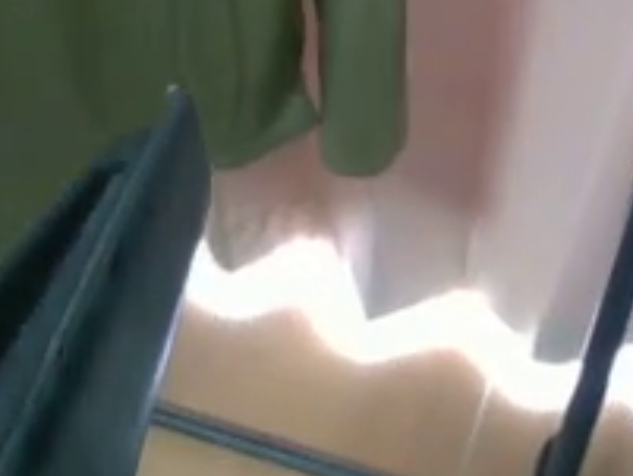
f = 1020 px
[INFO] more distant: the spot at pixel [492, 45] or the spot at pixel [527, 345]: The spot at pixel [527, 345].
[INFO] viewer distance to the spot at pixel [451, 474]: 93.6cm.
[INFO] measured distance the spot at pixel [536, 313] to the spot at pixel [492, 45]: 34.2cm.
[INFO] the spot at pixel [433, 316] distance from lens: 102.7cm.
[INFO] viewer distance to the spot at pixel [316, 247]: 103.1cm.
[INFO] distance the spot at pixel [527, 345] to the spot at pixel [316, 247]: 22.9cm.
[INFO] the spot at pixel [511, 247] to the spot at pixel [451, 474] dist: 21.3cm.
